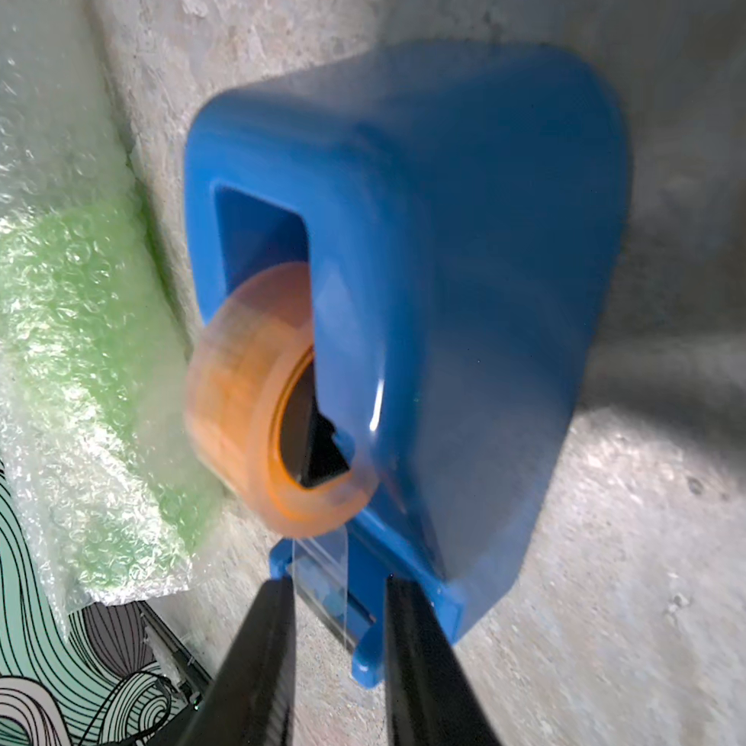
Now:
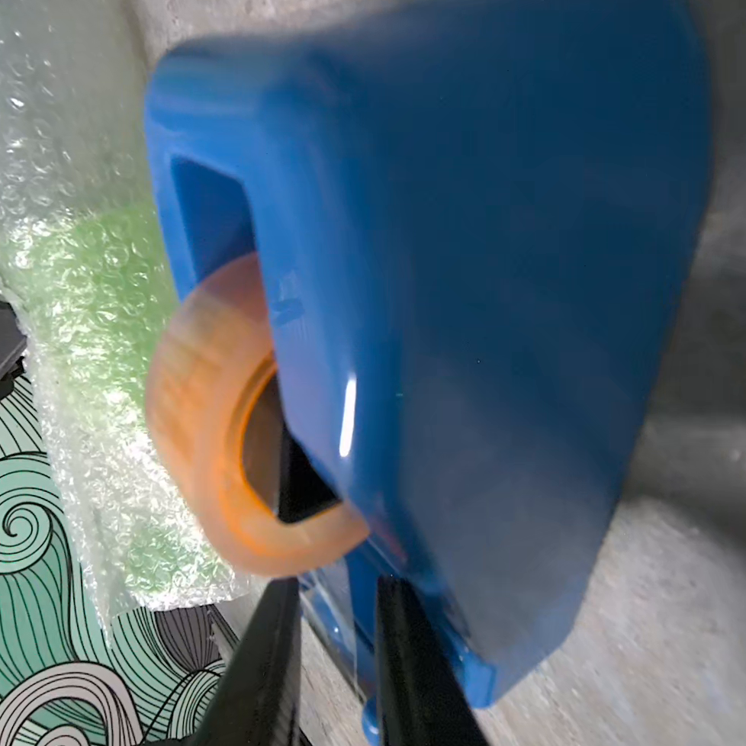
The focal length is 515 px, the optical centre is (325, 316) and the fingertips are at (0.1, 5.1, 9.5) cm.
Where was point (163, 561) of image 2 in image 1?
[120, 555]
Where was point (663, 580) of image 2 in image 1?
[586, 523]
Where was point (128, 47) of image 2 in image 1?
[90, 49]
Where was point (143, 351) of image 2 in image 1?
[103, 347]
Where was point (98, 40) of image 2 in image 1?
[62, 41]
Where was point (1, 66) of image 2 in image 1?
out of view
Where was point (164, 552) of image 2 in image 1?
[120, 546]
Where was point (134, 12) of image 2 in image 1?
[98, 15]
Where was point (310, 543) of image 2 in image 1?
[327, 506]
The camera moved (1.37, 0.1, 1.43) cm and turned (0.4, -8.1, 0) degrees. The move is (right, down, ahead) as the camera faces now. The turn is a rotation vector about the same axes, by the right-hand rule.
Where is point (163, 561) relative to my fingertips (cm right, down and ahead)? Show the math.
Match in image 1: (120, 555)
Lens distortion: small
Corrected for the turn = (120, 555) rotated by (-0.4, 8.1, 0) degrees = (200, 549)
Shift in x = 200 - 163 = 37 px
Pixels from centre = 200 - 325 = -125 px
Depth = (focal length × move right - pixels from centre × move ahead) / shift = (515 × 1.37 - (-125) × 1.43) / 37 = (705.55 - (-178.75)) / 37 = 884.3 / 37 = 23.9 cm
Right of the camera ≈ -7.6 cm
Down from the camera ≈ 10.6 cm
From the fingertips = (right, down, depth) - fingertips = (-7.6, 10.6, 23.9) - (0.1, 5.1, 9.5) = (-7.7, 5.5, 14.4) cm
Between the fingers? no
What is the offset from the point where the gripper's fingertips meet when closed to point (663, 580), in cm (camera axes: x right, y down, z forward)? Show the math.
Match in image 1: (586, 523)
Lens distortion: small
Corrected for the turn = (586, 523) rotated by (-0.4, 8.1, 0) degrees = (686, 546)
Shift in y = 546 - 580 = -34 px
Pixels from centre = 546 - 316 = 230 px
Depth = (focal length × move down - pixels from centre × move ahead) / shift = (515 × 0.1 - 230 × 1.43) / (-34) = (51.5 - 328.9) / (-34) = -277.4 / (-34) = 8.2 cm
Right of the camera ≈ 5.4 cm
Down from the camera ≈ 3.9 cm
From the fingertips = (right, down, depth) - fingertips = (5.4, 3.9, 8.2) - (0.1, 5.1, 9.5) = (5.3, -1.2, -1.3) cm
Between the fingers? no
